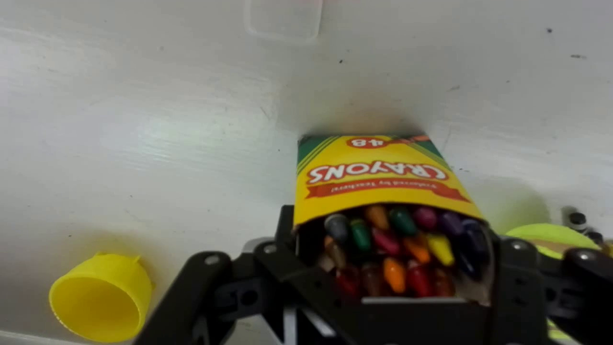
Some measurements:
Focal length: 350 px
(1) Is the camera closer to the point at <99, 215> than to the point at <186, 107>?
Solution: No
(2) Can you see the yellow cup?
Solution: Yes
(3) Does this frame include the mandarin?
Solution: No
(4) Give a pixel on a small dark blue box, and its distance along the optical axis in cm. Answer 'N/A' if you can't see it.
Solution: N/A
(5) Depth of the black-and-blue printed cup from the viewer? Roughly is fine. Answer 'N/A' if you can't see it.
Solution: N/A
